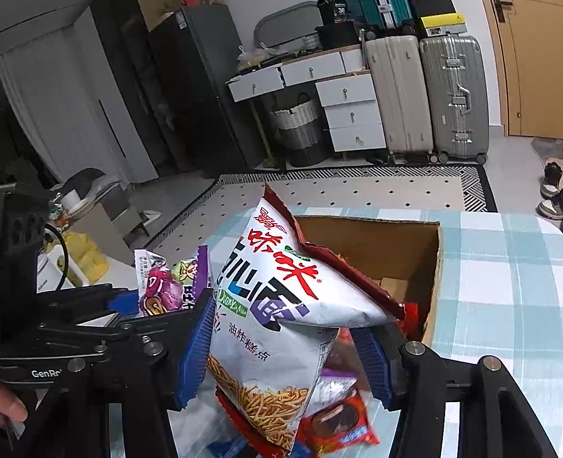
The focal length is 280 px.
Let me know the depth of the spot at (84, 43). In feet, please. Leave out the unit. -> 6
How far does the spot at (263, 151) lie from the point of view of this shot? In feet, please. Leave out the unit. -> 7
Estimate the distance from the camera to the spot at (299, 111). In feet, please. Leave out the unit. -> 5
Please compare the spot at (461, 339) and the spot at (452, 366) and say which is nearer to the camera. -> spot at (452, 366)
Which one is more distant from the lens: the spot at (428, 116) or the spot at (314, 292)? -> spot at (428, 116)
